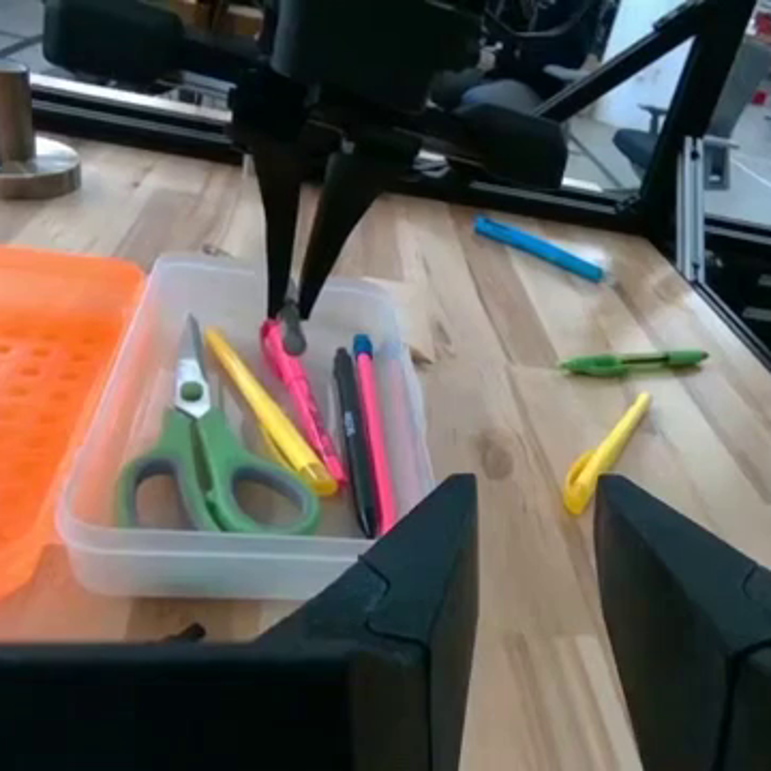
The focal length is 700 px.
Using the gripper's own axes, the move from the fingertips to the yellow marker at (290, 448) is 0.097 metres left, 0.075 metres down and 0.187 metres forward.
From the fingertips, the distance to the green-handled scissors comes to 0.229 metres.
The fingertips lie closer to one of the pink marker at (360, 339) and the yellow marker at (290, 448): the yellow marker.
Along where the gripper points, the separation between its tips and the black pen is 0.255 metres.
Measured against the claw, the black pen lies left.
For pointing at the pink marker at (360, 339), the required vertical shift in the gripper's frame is down.
